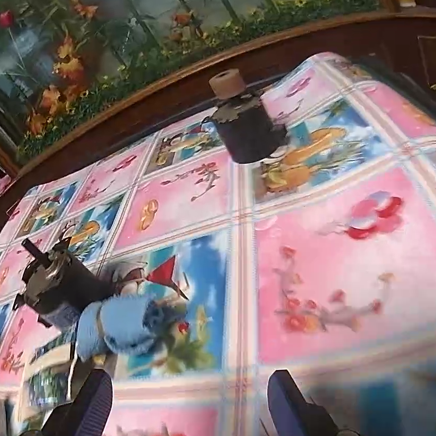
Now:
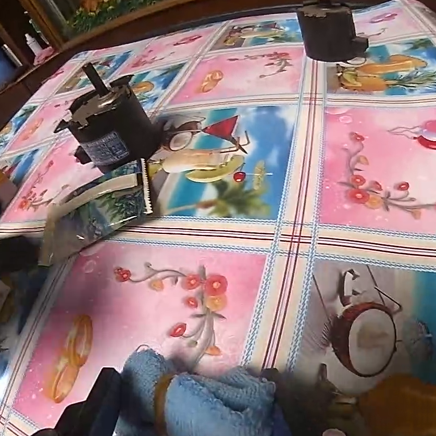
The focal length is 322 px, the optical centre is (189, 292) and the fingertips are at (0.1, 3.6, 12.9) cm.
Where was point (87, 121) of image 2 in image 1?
[37, 297]
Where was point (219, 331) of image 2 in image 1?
out of view
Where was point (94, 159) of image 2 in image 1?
[55, 325]
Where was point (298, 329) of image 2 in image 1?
out of view
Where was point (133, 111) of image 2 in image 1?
[78, 275]
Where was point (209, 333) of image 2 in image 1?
out of view
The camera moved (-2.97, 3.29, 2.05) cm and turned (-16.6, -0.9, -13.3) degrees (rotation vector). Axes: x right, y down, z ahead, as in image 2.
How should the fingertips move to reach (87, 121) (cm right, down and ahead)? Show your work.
In image 1: (37, 297)
Lens distortion: too large to triangulate
Estimated depth ≈ 19.1 cm
Right of the camera ≈ -7.0 cm
Down from the camera ≈ -11.8 cm
From the fingertips = (right, down, depth) − fingertips = (-7.0, -11.8, 19.1) − (0.1, 3.6, 12.9) = (-7.1, -15.4, 6.2) cm
If I closed now, would that point be between the fingertips? no
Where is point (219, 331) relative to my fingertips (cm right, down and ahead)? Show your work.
In image 1: out of view, so can't triangulate
Estimated depth ≈ 14.6 cm
Right of the camera = (x − centre x) × depth / focal length = (219 − 189) × 14.6 / 322 = 1.4 cm
Down from the camera = (y − centre y) × depth / focal length = (331 − 292) × 14.6 / 322 = 1.8 cm
From the fingertips = (right, down, depth) − fingertips = (1.4, 1.8, 14.6) − (0.1, 3.6, 12.9) = (1.3, -1.8, 1.7) cm
If I closed now, would that point be between the fingertips? no
